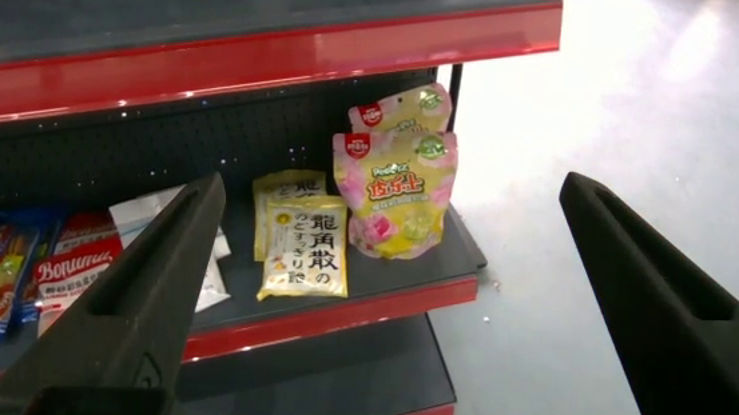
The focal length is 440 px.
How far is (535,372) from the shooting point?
1229 mm

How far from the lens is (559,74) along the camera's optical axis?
2147 millimetres

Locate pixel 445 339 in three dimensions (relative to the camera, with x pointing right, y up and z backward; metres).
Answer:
(0.219, -0.379, -1.275)

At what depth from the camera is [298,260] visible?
26.51 inches

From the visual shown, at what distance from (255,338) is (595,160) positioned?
1.627m

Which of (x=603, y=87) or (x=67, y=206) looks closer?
(x=67, y=206)

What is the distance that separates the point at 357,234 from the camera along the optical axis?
0.695 meters

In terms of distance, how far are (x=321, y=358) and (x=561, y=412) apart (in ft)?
2.136

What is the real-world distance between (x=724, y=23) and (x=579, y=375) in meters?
2.413

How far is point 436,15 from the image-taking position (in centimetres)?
34.8

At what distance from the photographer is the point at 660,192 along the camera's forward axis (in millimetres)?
1716

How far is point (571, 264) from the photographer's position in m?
1.471

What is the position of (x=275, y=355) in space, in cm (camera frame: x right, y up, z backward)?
(-21.5, -34.4, -102.2)

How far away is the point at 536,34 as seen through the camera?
1.224ft

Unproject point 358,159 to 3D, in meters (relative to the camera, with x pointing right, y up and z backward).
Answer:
(-0.014, 0.067, -0.619)

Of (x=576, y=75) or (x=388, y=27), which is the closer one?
(x=388, y=27)

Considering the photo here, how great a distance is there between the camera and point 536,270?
1.457m

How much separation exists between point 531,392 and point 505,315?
0.227m

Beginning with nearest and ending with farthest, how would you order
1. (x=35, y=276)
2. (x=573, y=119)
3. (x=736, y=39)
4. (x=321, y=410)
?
1. (x=35, y=276)
2. (x=321, y=410)
3. (x=573, y=119)
4. (x=736, y=39)

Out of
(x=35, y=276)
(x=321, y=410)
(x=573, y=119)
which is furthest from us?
(x=573, y=119)

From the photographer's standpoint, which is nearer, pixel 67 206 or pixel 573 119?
pixel 67 206

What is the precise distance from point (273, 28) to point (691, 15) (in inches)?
121.89

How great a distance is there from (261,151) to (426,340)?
23.47 inches
